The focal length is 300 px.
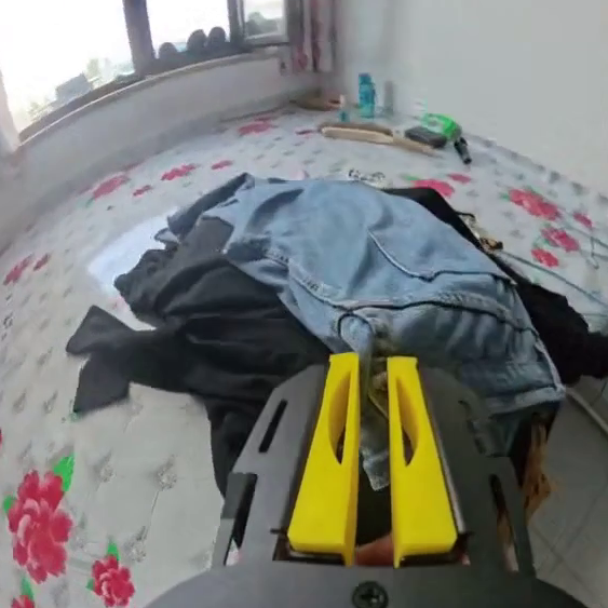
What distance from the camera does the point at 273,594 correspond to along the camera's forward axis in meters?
0.038

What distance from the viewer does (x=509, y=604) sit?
0.026 metres

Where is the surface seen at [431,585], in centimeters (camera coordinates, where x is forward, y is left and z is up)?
(3.4, -2.0, -4.8)

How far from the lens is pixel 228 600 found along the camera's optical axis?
0.037 metres

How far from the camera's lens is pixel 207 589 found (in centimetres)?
3.9

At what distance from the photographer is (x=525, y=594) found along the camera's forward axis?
0.026 meters

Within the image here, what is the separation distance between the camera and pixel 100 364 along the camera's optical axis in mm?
367

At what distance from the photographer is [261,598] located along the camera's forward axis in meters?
0.037

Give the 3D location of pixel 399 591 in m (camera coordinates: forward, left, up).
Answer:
(0.034, -0.014, -0.048)

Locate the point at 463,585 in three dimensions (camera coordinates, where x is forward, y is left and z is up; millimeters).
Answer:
(32, -26, -48)

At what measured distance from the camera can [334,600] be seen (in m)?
0.035

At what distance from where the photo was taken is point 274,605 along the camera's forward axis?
0.036 metres
